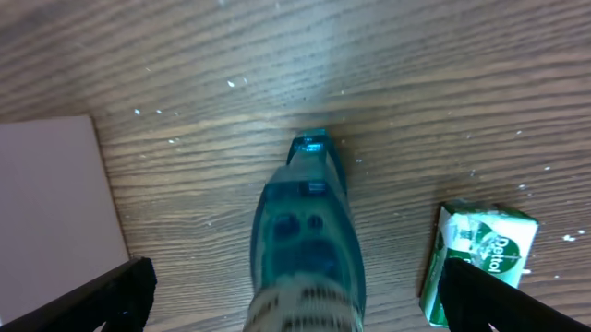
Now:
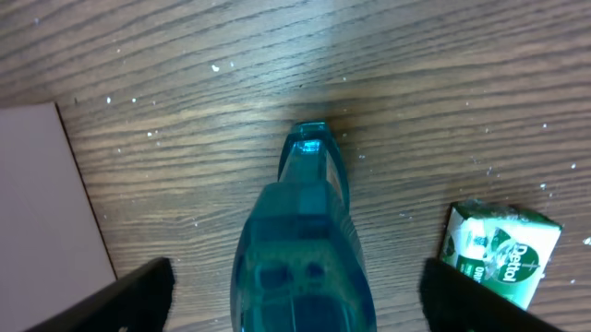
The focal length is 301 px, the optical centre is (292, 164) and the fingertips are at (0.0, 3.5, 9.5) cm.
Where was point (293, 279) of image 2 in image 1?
[300, 227]
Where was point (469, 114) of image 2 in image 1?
[452, 122]
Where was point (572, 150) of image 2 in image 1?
[544, 154]
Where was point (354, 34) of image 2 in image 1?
[349, 55]
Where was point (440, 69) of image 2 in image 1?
[424, 83]
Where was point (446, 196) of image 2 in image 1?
[435, 197]
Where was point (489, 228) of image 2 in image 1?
[473, 222]
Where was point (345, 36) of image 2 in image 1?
[342, 56]
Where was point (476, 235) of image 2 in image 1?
[461, 229]
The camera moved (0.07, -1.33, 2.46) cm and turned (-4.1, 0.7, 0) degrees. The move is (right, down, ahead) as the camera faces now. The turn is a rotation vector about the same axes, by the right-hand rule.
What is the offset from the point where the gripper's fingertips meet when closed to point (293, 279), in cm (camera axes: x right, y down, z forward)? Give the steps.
Match in image 1: (300, 227)
Lens distortion: small
Corrected for the turn = (300, 227) rotated by (4.1, -0.7, 0) degrees = (296, 205)
Parallax in y = 205 - 279 = -74 px
Pixels from centre = 205 - 164 = 41 px
Depth = (focal length * move down - pixels from centre * move ahead) / parallax = (301 * (-1.33) - 41 * 2.46) / (-74) = (-400.33 - 100.86) / (-74) = -501.19 / (-74) = 6.8 cm
Right of the camera = (x - centre x) * depth / focal length = (293 - 292) * 6.8 / 301 = 0.0 cm
Down from the camera = (y - centre y) * depth / focal length = (279 - 164) * 6.8 / 301 = 2.6 cm
From the fingertips = (right, down, depth) - fingertips = (0.0, 2.6, 6.8) - (0.0, 3.5, 9.5) = (0.0, -0.9, -2.7) cm
Between the fingers? no
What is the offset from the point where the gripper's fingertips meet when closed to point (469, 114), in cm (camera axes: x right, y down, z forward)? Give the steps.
Match in image 1: (452, 122)
Lens distortion: small
Corrected for the turn = (452, 122) rotated by (4.1, -0.7, 0) degrees = (449, 100)
Parallax in x = 449 - 469 = -20 px
Pixels from centre = 449 - 292 = 157 px
Depth = (focal length * move right - pixels from centre * move ahead) / parallax = (301 * 0.07 - 157 * 2.46) / (-20) = (21.07 - 386.22) / (-20) = -365.15 / (-20) = 18.3 cm
Right of the camera = (x - centre x) * depth / focal length = (469 - 292) * 18.3 / 301 = 10.8 cm
Down from the camera = (y - centre y) * depth / focal length = (114 - 164) * 18.3 / 301 = -3.0 cm
From the fingertips = (right, down, depth) - fingertips = (10.8, -3.0, 18.3) - (0.0, 3.5, 9.5) = (10.8, -6.5, 8.8) cm
Between the fingers? no
